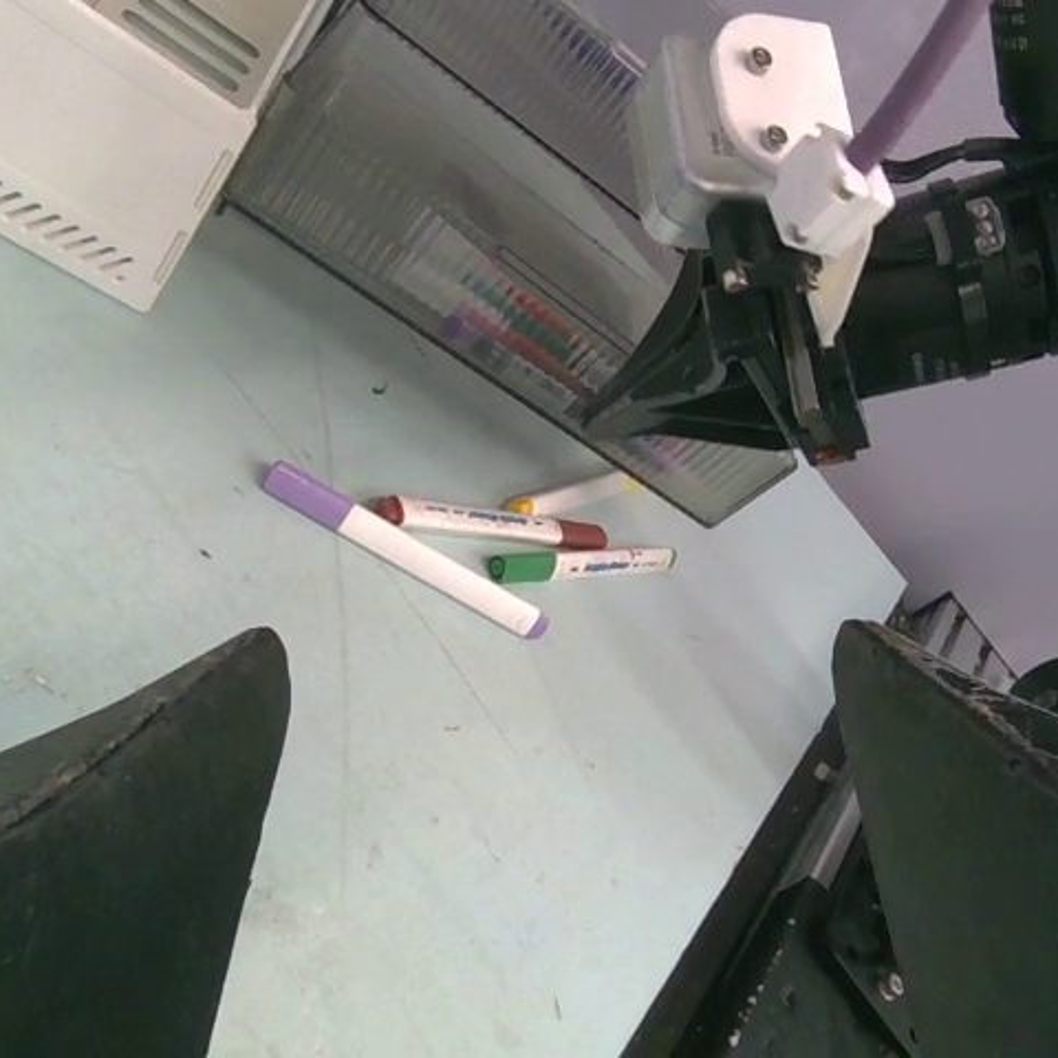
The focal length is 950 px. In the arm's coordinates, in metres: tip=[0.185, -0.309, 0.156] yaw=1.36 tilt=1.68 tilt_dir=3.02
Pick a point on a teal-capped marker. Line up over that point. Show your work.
Teal-capped marker: at (532, 567)
Where the gripper would land: (170, 962)
Error right in the picture ≈ 0.095 m
Error up in the picture ≈ 0.184 m
Picture right, in the arm's axes = (cos(yaw), sin(yaw)) = (cos(1.36), sin(1.36)) = (0.209, 0.978)
Picture up, in the arm's axes = (-sin(yaw), cos(yaw)) = (-0.978, 0.209)
Move = error right × picture right + error up × picture up = 0.095 × (0.209, 0.978) + 0.184 × (-0.978, 0.209) = (-0.160, 0.131) m
Target = tip + move = (0.185, -0.309) + (-0.160, 0.131) = (0.025, -0.178) m
Length of the move = √((-0.160)² + 0.131²) = 0.207 m
Lined up before the move (within 0.02 m)? 0.207 ≥ 0.02, so no
